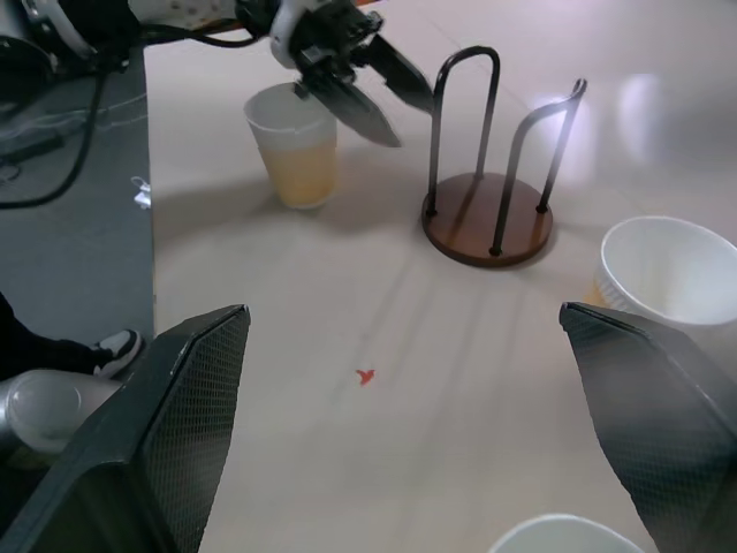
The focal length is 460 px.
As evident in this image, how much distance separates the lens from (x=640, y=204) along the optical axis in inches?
14.80

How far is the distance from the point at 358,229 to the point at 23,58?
10.04 inches

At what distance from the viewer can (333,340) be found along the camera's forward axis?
1.007 ft

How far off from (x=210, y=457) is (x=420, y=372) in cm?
22.2

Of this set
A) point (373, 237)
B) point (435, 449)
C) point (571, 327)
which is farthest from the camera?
point (373, 237)

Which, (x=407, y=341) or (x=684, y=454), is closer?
(x=684, y=454)

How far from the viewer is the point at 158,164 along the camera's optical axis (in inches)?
17.95

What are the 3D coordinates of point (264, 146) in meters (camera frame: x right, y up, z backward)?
(-0.077, 0.102, -0.352)

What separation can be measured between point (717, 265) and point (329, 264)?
0.245 m

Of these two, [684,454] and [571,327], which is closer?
[684,454]

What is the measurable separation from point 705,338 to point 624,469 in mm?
186

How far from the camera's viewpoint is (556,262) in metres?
0.341

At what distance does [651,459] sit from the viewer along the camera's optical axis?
72 mm

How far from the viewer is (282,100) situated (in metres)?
0.358

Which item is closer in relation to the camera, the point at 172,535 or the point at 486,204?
the point at 172,535

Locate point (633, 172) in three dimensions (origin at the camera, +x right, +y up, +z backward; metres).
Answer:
(0.242, 0.095, -0.403)

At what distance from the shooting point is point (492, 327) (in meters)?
0.307

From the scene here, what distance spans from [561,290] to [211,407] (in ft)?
0.974

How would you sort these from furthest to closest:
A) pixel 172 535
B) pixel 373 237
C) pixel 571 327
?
pixel 373 237, pixel 571 327, pixel 172 535

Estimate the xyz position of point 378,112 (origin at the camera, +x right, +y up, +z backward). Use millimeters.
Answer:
(10, 111, -303)

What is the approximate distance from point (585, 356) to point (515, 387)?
19.7cm

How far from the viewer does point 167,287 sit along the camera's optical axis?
1.147ft

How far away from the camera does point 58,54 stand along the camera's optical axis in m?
0.306
